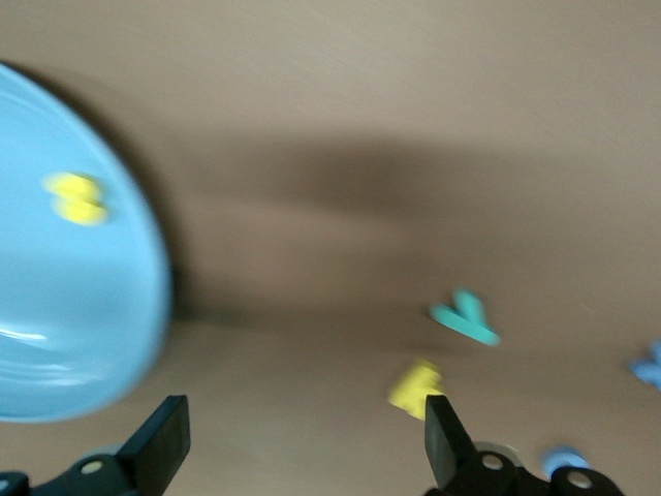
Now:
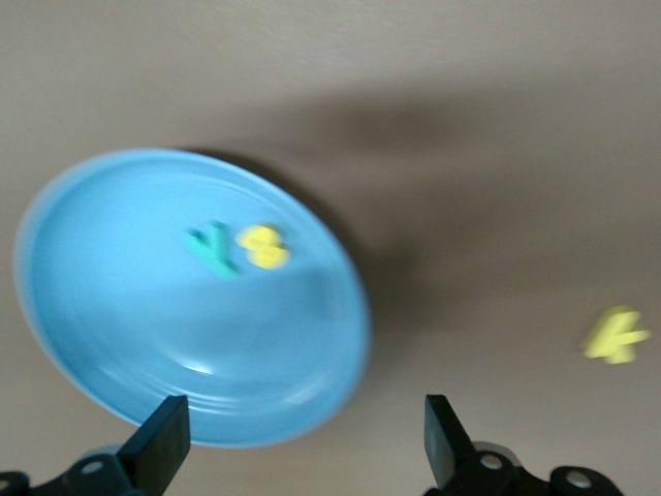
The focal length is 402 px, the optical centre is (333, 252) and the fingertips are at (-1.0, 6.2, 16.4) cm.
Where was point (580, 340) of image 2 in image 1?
[388, 384]
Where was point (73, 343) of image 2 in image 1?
out of view
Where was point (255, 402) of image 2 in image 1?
[26, 370]
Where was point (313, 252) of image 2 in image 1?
[133, 227]
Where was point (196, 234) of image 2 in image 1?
out of view
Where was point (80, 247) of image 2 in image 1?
out of view
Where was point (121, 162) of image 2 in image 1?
out of view
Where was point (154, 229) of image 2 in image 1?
out of view
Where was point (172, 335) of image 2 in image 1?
out of view
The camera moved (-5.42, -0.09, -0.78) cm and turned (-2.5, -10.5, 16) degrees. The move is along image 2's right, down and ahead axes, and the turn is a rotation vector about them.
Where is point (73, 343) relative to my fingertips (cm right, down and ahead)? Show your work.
Match in image 1: out of view, so can't triangulate
Depth by eye: about 24.8 cm
Right of the camera: about -16.2 cm
Down from the camera: about 5.7 cm
Offset = (right, down, depth) - fingertips = (-16.2, 5.7, 24.8) - (-1.0, 6.2, 16.4) = (-15.2, -0.5, 8.4) cm
Is that point where the fingertips would close? no
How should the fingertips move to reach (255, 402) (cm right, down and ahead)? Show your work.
Match in image 1: (26, 370)
Lens distortion: small
Without the rotation = (26, 370) rotated by (2.5, 10.5, -16) degrees = (167, 401)
Shift in x = 167 - 255 = -88 px
Pixels from centre = 167 - 333 = -166 px
Depth = (focal length * move right - pixels from centre * move ahead) / shift = (402 * (-5.42) - (-166) * (-0.78)) / (-88) = (-2178.84 - 129.48) / (-88) = -2308.32 / (-88) = 26.2 cm
Right of the camera = (x - centre x) * depth / focal length = (255 - 333) * 26.2 / 402 = -5.1 cm
Down from the camera = (y - centre y) * depth / focal length = (402 - 252) * 26.2 / 402 = 9.8 cm
Offset = (right, down, depth) - fingertips = (-5.1, 9.8, 26.2) - (-1.0, 6.2, 16.4) = (-4.1, 3.6, 9.8) cm
Is that point where the fingertips would close? no
